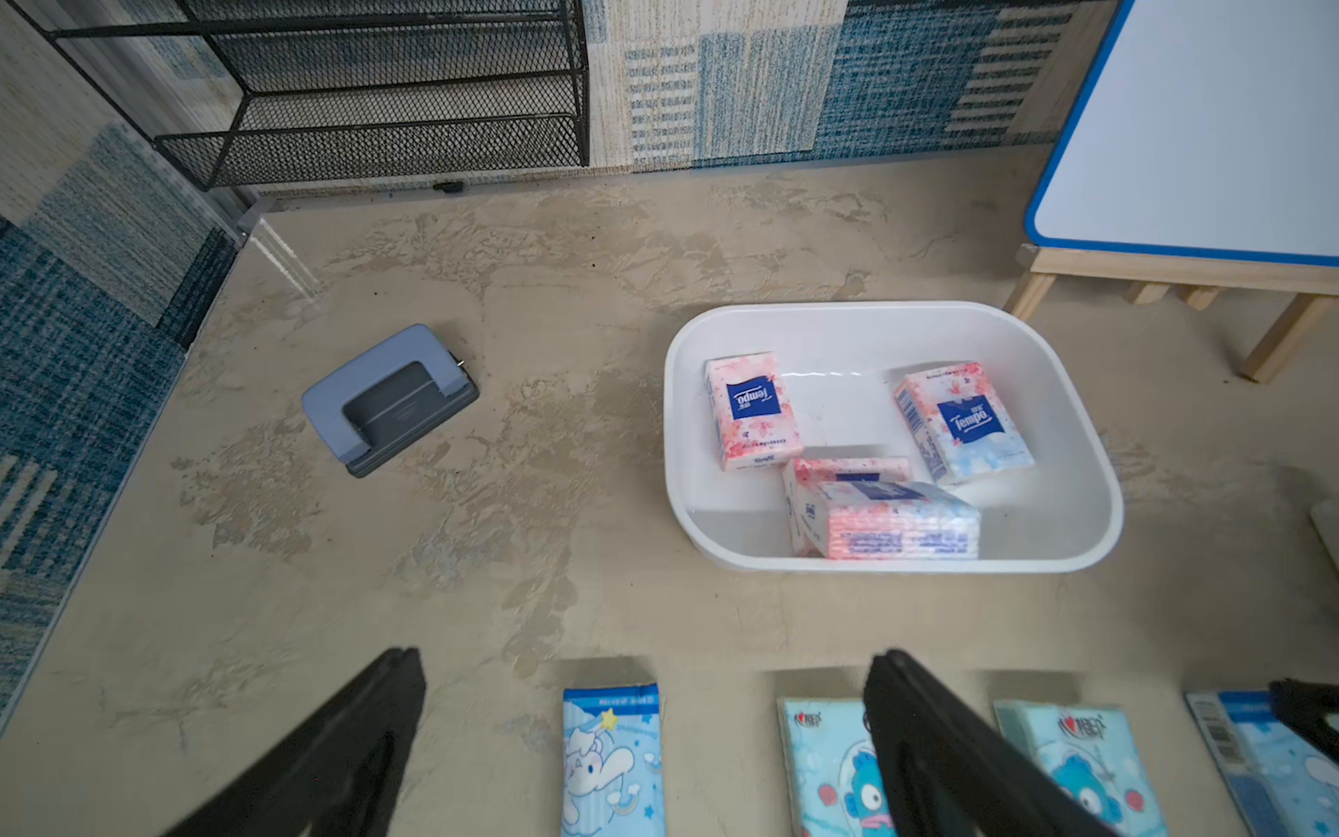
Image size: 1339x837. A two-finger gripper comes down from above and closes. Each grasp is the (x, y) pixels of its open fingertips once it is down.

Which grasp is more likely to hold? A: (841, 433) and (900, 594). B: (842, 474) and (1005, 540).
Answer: A

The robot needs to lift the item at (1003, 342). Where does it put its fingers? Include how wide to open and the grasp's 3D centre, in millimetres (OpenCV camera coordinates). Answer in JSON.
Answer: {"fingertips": [[868, 429], [907, 598]], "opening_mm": 90, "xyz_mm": [132, 53, 260]}

